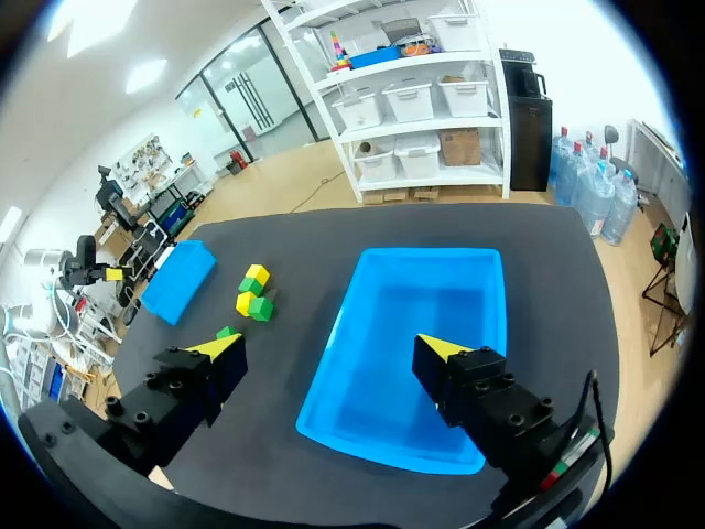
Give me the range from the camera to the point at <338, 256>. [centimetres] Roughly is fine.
42 centimeters.
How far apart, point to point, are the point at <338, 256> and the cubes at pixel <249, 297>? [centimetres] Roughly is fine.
18 centimeters.
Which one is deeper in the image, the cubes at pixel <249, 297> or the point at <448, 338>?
The cubes at pixel <249, 297>.
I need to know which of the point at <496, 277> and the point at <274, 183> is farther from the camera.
The point at <274, 183>.
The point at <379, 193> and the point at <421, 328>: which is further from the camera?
The point at <379, 193>.
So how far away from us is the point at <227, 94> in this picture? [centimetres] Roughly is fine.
313 centimeters.
